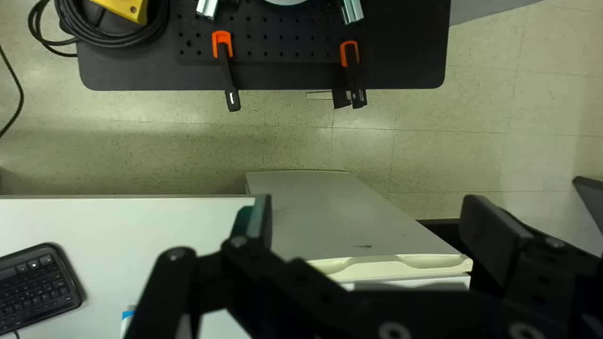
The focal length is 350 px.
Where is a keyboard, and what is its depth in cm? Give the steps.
Position in the image: (40, 294)
Endpoints: (18, 251), (43, 319)
Size in the image = √((43 − 18)² + (319 − 251)²) = 72 px
Physical size ≈ 17.2 cm
Distance from the camera = focal length × physical size / size in the image = 350 × 17.2 / 72 = 83.6 cm
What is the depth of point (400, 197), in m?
1.741
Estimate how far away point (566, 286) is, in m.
0.093
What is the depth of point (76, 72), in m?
1.417
